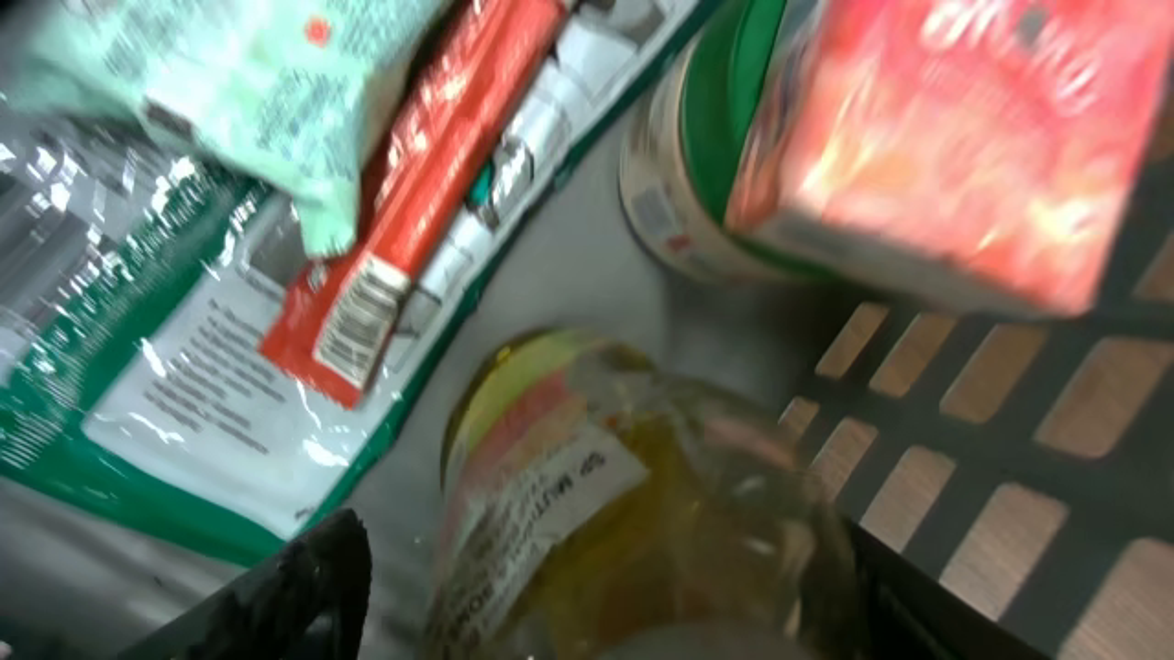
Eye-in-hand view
[request] Do you know how wide the barcode @ (360, 321) is in cm? Just the number.
[reply] 1.5
[request] What's your best estimate of how long the barcode @ (360, 321) is in cm? Just the number.
[reply] 3.2
[request] Which object has the greater depth, the barcode @ (360, 321) or the package @ (943, 153)?
[reply] barcode
